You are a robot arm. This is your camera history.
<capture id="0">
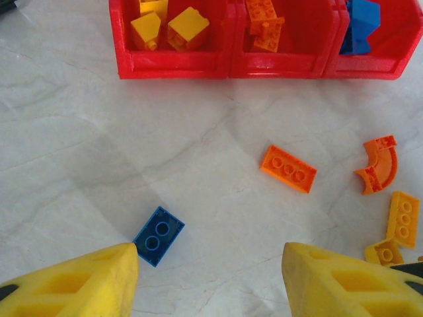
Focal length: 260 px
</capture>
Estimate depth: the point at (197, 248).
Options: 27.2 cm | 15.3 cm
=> 27.2 cm
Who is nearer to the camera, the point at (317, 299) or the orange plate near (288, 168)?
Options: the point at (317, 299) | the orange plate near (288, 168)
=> the point at (317, 299)
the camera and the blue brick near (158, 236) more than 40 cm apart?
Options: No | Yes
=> No
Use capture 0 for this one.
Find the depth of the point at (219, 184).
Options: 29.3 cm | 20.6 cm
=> 29.3 cm
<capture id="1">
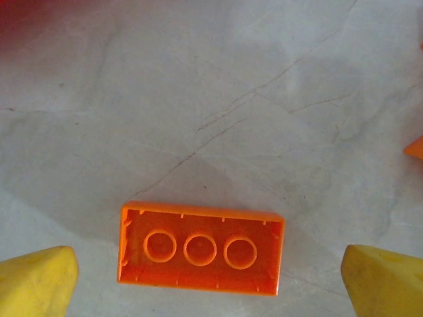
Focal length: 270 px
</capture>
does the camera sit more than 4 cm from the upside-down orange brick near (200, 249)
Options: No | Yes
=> Yes
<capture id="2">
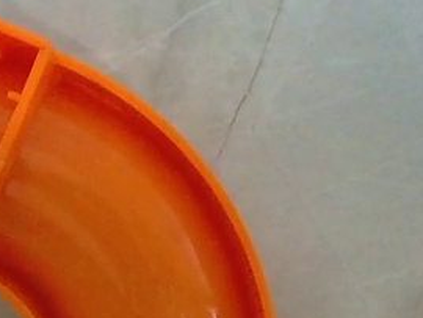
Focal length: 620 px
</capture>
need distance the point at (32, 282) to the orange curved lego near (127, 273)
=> 1.2 cm.
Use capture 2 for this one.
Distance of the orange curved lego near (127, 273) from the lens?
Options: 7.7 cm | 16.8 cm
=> 7.7 cm
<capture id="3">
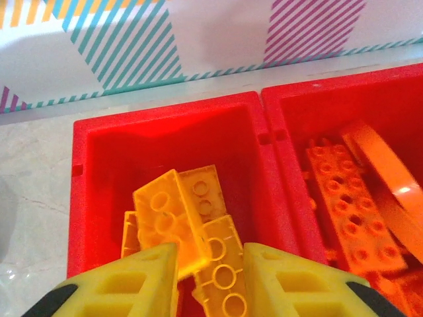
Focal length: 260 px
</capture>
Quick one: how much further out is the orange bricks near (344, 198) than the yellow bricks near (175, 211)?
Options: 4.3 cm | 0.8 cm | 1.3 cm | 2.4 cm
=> 2.4 cm
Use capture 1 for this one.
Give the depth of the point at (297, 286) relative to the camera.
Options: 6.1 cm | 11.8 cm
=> 11.8 cm
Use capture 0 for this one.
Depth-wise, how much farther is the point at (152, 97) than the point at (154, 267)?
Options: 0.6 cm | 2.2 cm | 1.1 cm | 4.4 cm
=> 4.4 cm
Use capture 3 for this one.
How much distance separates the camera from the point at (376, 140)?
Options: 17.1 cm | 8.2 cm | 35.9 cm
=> 17.1 cm
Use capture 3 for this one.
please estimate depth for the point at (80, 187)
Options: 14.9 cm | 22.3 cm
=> 14.9 cm
